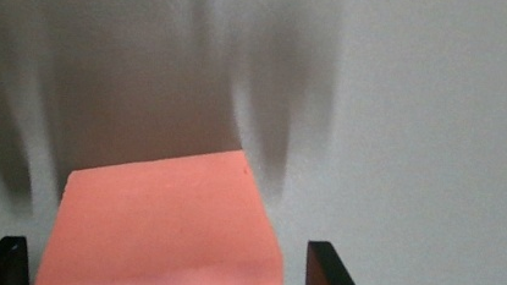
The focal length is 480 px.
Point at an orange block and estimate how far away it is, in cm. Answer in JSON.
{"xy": [160, 277], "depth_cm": 11.3}
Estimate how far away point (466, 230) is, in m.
0.190
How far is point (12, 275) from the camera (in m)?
0.138
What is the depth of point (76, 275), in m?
0.114
